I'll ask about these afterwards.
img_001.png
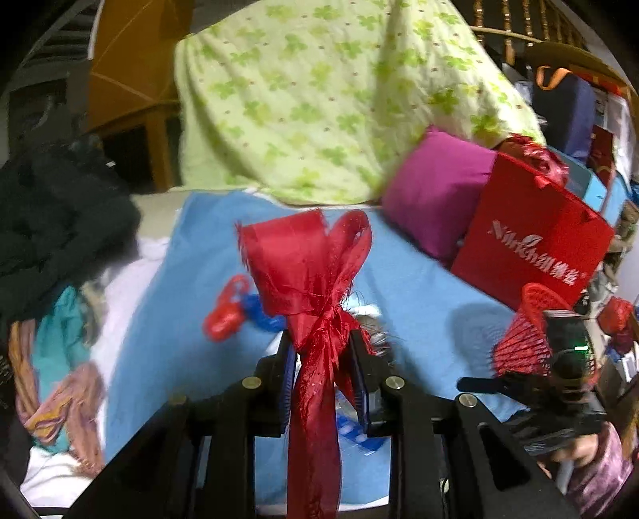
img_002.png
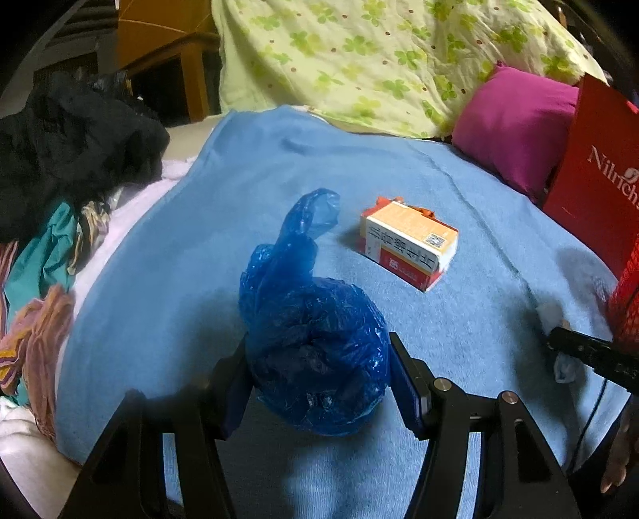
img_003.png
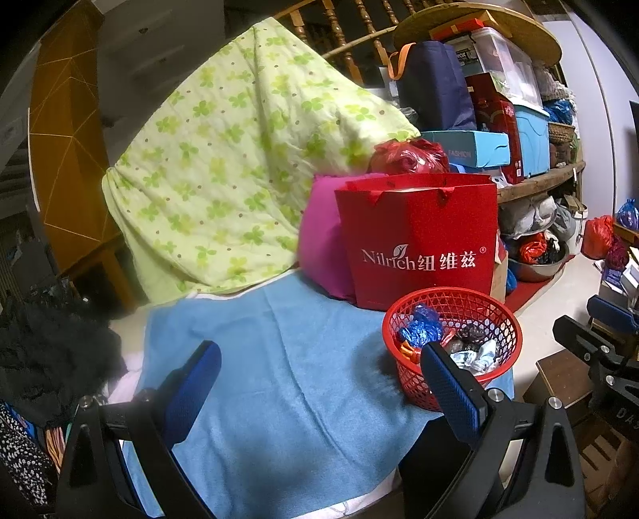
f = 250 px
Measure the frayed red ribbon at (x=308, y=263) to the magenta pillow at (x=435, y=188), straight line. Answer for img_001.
0.604 m.
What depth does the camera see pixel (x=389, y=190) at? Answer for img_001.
0.763 m.
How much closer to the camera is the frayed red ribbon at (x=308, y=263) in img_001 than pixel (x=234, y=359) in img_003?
0.496 m.
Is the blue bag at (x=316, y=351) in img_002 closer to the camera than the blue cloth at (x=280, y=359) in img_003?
Yep.
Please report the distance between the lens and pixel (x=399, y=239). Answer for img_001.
0.686 m.
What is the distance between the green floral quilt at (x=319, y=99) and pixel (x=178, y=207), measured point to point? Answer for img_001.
0.713 m.
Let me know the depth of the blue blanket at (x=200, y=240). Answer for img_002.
0.274 m.
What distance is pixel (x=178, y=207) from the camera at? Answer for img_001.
0.693 m.
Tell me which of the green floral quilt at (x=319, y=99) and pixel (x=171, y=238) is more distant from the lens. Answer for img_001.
The green floral quilt at (x=319, y=99).
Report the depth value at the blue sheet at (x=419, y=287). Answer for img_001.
0.517 m.
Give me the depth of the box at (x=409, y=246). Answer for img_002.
0.190 m.
